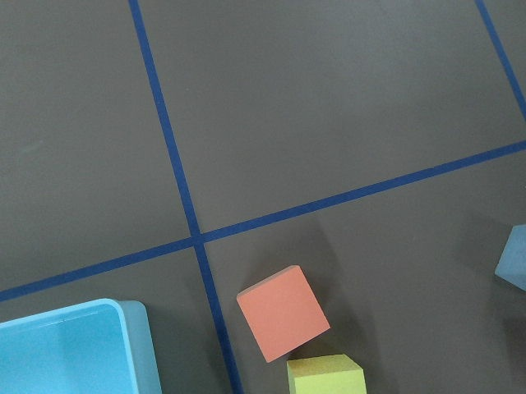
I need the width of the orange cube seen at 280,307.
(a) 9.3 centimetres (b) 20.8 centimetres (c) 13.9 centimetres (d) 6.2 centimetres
(d)

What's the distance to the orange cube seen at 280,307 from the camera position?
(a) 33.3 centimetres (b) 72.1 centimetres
(a)

